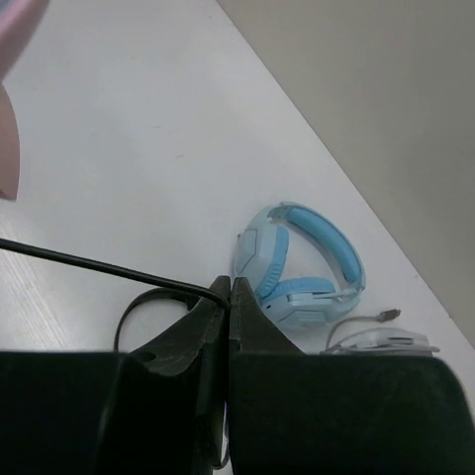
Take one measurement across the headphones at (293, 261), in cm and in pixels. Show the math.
True size: about 18.7 cm
Endpoints: (257, 215), (339, 319)
Size in the image = sqrt((339 - 257)^2 + (319 - 215)^2) = 132 px
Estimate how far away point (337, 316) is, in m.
0.544
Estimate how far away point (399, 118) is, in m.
0.669
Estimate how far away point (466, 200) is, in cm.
63.8
